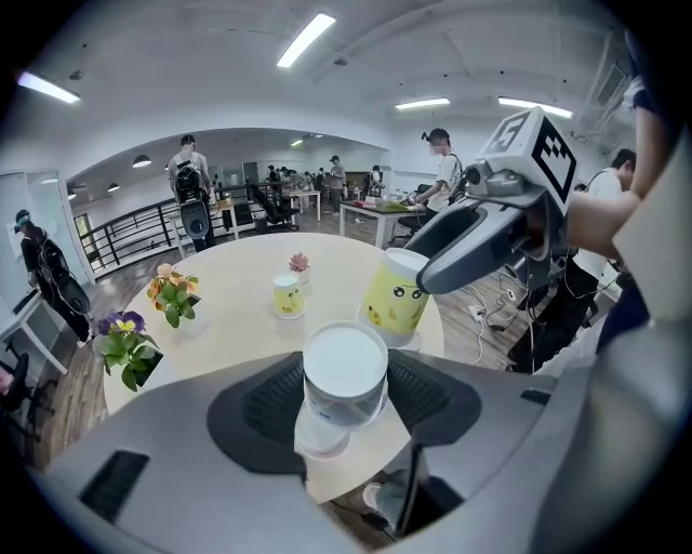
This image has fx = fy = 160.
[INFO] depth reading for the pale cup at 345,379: 0.078 m
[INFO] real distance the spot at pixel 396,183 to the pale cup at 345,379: 5.775 m
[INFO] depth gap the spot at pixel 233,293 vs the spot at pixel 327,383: 0.321 m
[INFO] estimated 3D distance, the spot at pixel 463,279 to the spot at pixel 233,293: 0.492 m
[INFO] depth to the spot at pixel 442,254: 0.113 m
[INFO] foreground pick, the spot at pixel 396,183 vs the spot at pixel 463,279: the spot at pixel 463,279
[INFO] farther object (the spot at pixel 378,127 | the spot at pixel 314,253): the spot at pixel 378,127
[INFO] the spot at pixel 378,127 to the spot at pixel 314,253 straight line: 5.328 m
